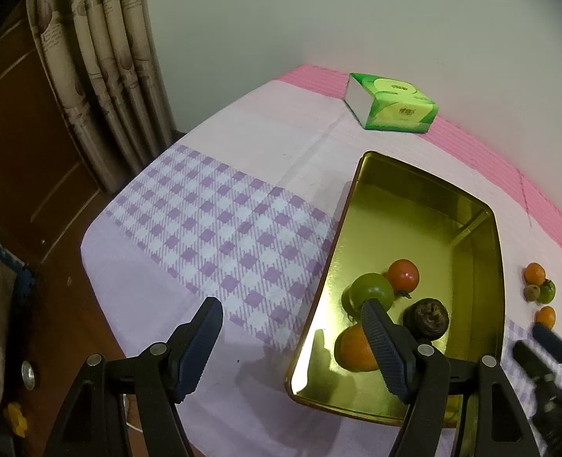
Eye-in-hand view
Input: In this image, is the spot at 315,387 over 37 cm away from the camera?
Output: No.
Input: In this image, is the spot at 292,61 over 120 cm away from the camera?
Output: No.
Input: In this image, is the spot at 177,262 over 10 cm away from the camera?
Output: Yes.
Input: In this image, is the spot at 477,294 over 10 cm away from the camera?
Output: Yes.
